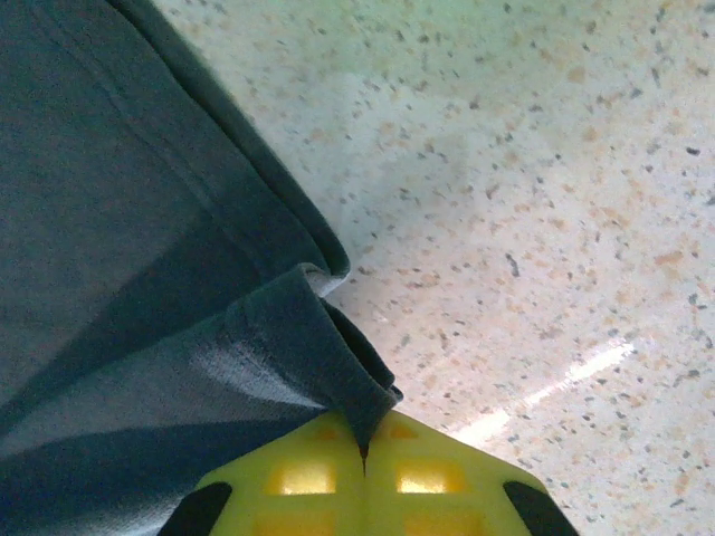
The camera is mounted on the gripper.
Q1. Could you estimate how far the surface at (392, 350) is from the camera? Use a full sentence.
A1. The z-distance from the camera to the surface at (392, 350) is 147 millimeters.

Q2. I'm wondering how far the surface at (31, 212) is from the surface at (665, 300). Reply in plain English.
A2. Straight-line distance, the surface at (665, 300) to the surface at (31, 212): 213 millimeters.

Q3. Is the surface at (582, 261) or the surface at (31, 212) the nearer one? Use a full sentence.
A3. Between the surface at (582, 261) and the surface at (31, 212), the one more in the foreground is the surface at (582, 261).

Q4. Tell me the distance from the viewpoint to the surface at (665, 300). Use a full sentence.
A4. The surface at (665, 300) is at a depth of 132 millimeters.

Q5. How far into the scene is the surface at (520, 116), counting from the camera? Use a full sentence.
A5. By my estimate, the surface at (520, 116) is 127 millimeters from the camera.

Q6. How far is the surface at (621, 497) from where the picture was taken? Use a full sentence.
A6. The surface at (621, 497) appears at a camera distance of 147 millimeters.

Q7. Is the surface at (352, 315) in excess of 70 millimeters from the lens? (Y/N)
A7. Y.

